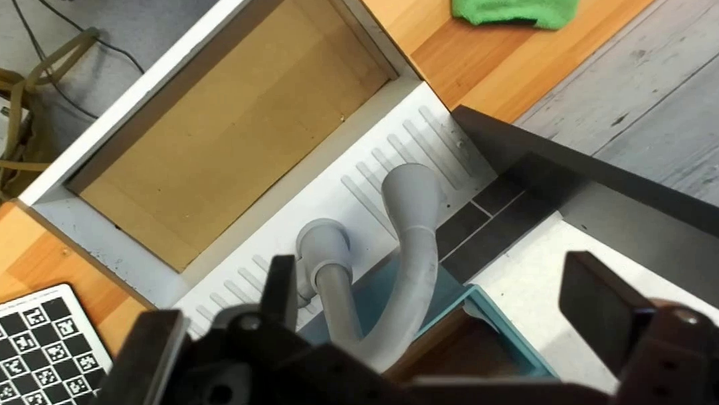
Q: From this vantage point, how far off is the point at 279,114 in cm? Roughly is fine.
A: The camera sees the point at 279,114 at a depth of 52 cm.
Q: Find the real distance, not the image one, between the point at 279,114 and the point at 182,331. Report lengths in cm. Roughly is fine.
A: The Euclidean distance from the point at 279,114 to the point at 182,331 measures 43 cm.
Q: Work out which of the point at 437,319 and the point at 369,177 is closer to the camera.
A: Of the point at 437,319 and the point at 369,177, the shallower in depth is the point at 437,319.
Q: The point at 647,353 — depth in cm? Roughly is fine.
A: The camera sees the point at 647,353 at a depth of 9 cm.
Q: how far behind the point at 182,331, depth-wise, is the point at 572,55 in cm? Roughly is fine.
A: Behind the point at 182,331, at a greater camera distance, sits the point at 572,55, by 34 cm.
Q: What's the depth of the point at 206,63 in this frame in cm? Roughly is fine.
A: Relative to the camera, the point at 206,63 sits at a depth of 48 cm.
Q: How far are the point at 437,319 and the point at 572,55 from each other in cm? Roughly is fine.
A: A straight line from the point at 437,319 to the point at 572,55 would be 28 cm long.
Q: What's the straight distance from the point at 206,63 over to the point at 647,353 in cm? Roughly is fine.
A: The real-world distance between the point at 206,63 and the point at 647,353 is approximately 47 cm.
